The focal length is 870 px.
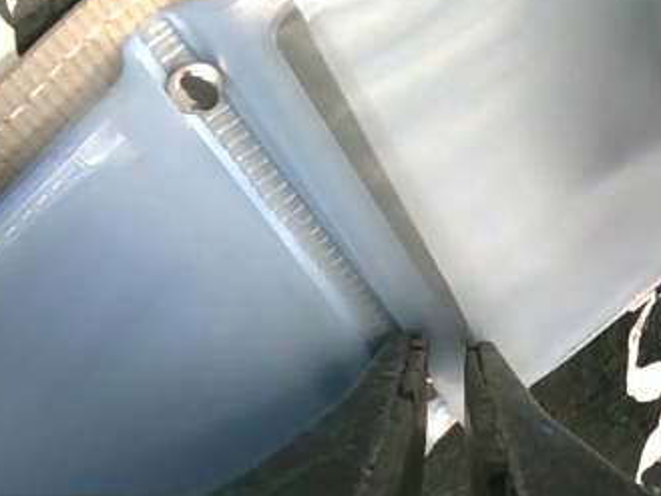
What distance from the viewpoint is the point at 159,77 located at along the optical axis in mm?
103

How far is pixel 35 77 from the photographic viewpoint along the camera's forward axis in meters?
0.10

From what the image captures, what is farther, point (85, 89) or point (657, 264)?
point (657, 264)

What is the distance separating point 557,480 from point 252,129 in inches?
2.26

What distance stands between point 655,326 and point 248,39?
139 millimetres

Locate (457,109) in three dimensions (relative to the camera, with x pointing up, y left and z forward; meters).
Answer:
(0.019, -0.018, 0.120)

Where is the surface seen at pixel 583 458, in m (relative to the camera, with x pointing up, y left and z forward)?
(-0.022, -0.027, 0.088)

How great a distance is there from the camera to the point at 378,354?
0.14 metres

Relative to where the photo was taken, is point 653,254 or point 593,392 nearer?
point 653,254

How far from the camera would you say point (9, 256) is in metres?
0.10

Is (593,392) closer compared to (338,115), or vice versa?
(338,115)

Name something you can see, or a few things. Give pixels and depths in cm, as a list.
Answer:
- card holder (81, 344): 11.0 cm

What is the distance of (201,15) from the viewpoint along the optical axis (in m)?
0.10

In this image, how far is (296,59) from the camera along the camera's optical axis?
0.343ft

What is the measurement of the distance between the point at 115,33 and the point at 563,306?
0.289 ft

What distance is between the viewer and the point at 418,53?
0.11 meters

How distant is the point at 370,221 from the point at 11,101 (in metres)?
0.05

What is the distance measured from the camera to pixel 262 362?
12.7 cm
